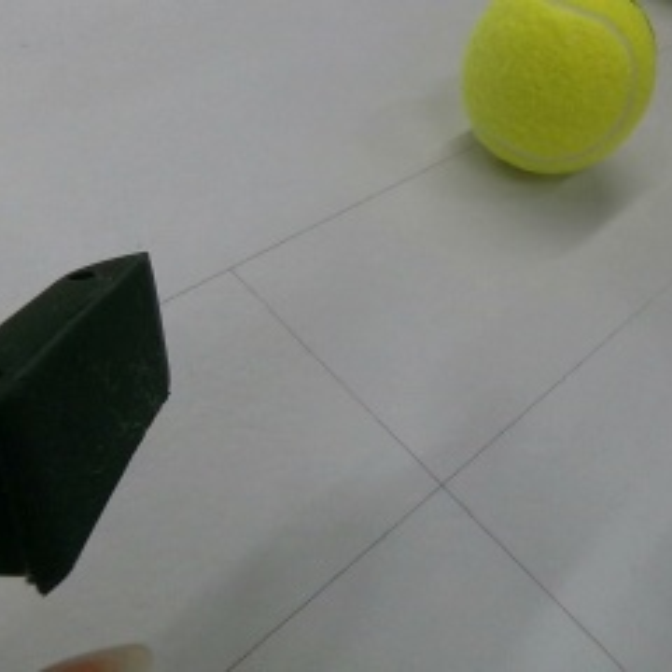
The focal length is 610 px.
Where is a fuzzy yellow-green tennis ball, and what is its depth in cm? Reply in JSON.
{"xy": [558, 74], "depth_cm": 18.7}
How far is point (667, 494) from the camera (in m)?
0.16
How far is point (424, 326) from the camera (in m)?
0.18
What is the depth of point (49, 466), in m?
0.07
